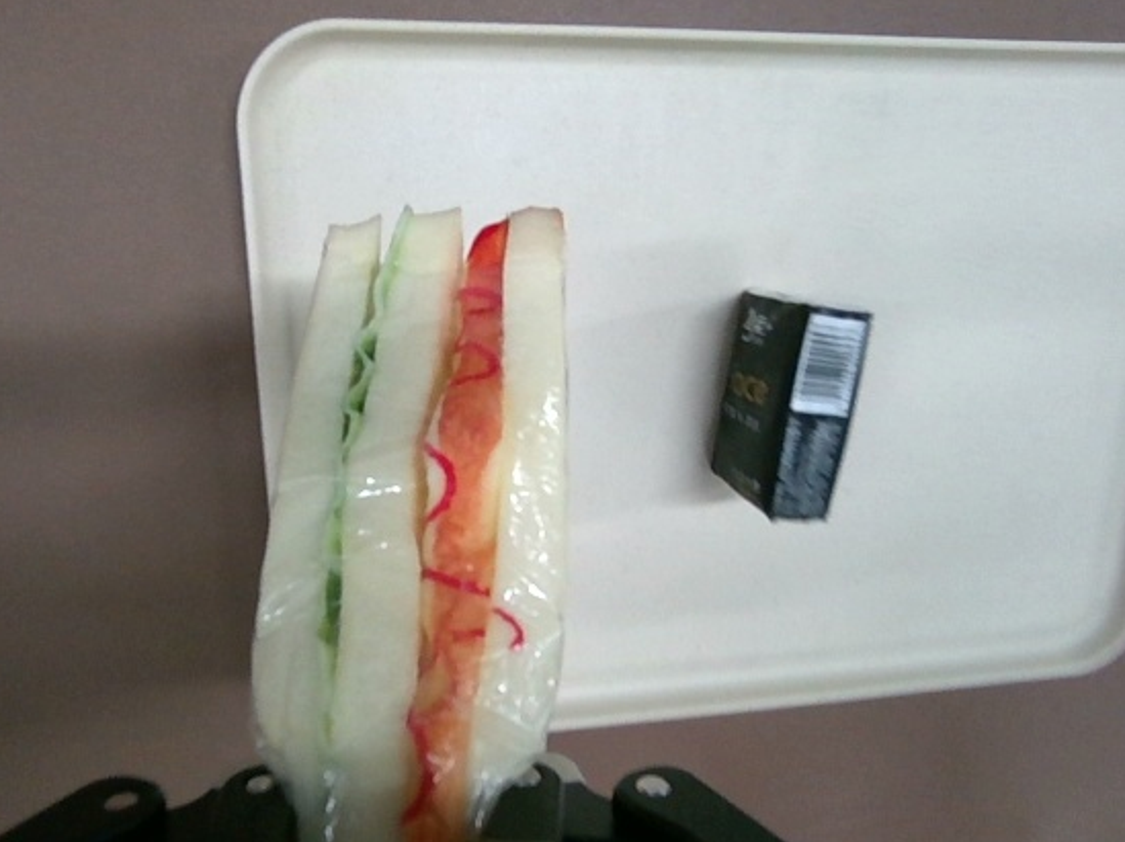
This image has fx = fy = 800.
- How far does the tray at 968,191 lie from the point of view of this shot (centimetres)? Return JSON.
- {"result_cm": 31.0}
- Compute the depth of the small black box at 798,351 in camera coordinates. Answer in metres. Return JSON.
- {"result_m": 0.261}
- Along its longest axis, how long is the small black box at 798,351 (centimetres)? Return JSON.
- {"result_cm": 7.1}
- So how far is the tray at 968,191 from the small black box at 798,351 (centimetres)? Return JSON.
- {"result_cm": 11.9}
